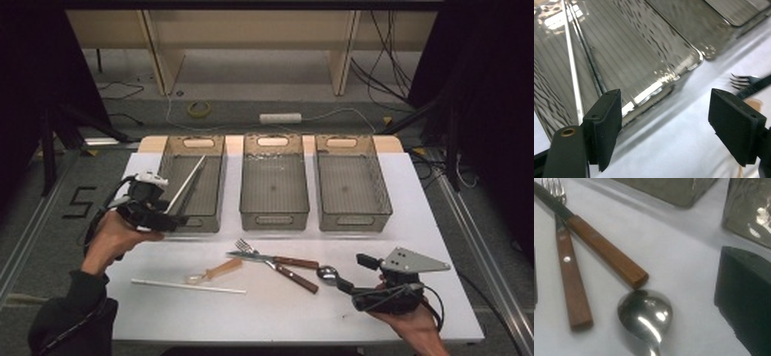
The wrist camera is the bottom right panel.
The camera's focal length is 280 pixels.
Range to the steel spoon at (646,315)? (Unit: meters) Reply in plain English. Measured from the camera, the steel spoon at (646,315) is 0.192 m away.
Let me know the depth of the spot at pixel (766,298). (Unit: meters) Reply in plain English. Seen from the camera, the spot at pixel (766,298) lies at a depth of 0.082 m.
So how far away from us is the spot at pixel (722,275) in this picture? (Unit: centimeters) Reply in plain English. Looking through the camera, the spot at pixel (722,275) is about 10.1 cm away.
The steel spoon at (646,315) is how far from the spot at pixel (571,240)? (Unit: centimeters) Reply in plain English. The Euclidean distance from the spot at pixel (571,240) to the steel spoon at (646,315) measures 9.8 cm.
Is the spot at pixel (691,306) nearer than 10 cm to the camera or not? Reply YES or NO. NO
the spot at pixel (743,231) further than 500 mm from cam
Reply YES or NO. NO
